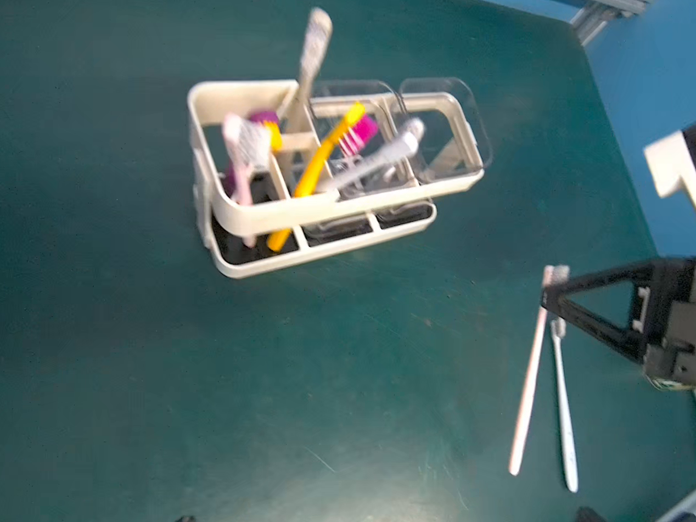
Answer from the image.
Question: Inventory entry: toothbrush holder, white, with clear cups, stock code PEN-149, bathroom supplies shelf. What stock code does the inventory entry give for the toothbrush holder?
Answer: The stock code is PEN-149.

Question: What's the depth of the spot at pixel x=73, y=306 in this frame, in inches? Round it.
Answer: 11 inches

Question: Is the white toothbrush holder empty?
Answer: No, it has toothbrushes in it.

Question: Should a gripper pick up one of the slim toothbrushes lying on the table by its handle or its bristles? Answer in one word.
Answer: Handle

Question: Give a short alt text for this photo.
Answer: Toothbrushes and a white holder on a green table

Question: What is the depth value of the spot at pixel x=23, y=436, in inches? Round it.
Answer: 10 inches

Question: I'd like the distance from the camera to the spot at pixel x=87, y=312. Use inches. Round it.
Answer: 11 inches

